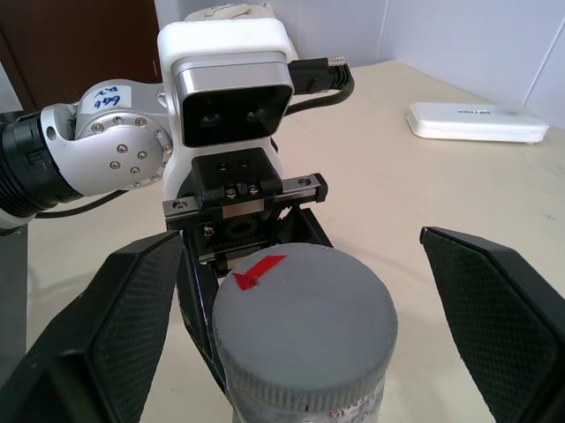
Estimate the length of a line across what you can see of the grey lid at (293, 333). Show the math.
True size ≈ 4.5 cm
Edges: (213, 333), (396, 333)
Apparent size = 396 - 213 = 183 px
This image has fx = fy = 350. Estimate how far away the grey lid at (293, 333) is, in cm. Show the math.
Depth = focal length * true size / apparent size = 350 * 4.5 / 183 = 8.6 cm
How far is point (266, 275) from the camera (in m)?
0.097
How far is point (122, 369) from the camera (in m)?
0.064
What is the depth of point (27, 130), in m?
0.194
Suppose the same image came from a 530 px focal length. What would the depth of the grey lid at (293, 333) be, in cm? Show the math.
Depth = focal length * true size / apparent size = 530 * 4.5 / 183 = 13.0 cm
